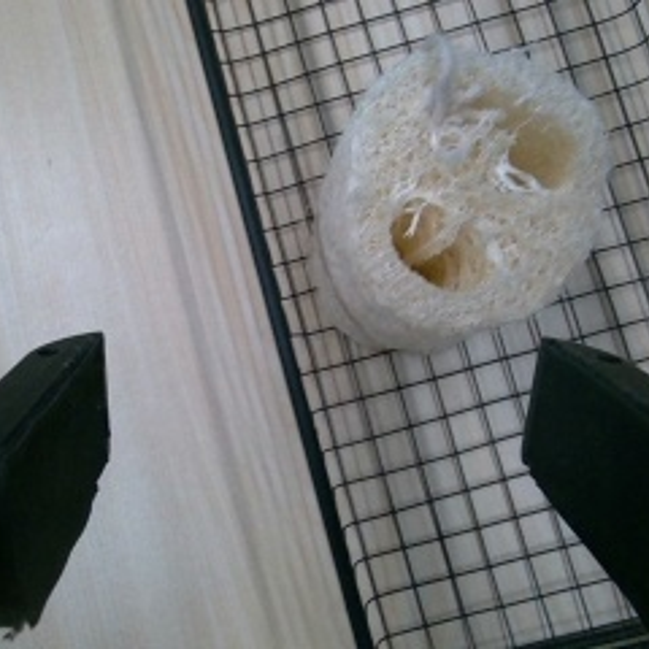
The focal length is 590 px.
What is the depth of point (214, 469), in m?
0.207
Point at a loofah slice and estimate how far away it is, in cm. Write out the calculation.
Location: (463, 204)
Endpoints: (329, 172), (595, 232)
Size in the image = sqrt((595 - 329)^2 + (232 - 172)^2) = 273 px
Real size ≈ 6.0 cm
Distance = focal length * real size / size in the image = 590 * 6.0 / 273 = 13.0 cm
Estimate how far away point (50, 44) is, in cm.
22.5
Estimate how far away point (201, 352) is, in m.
0.210
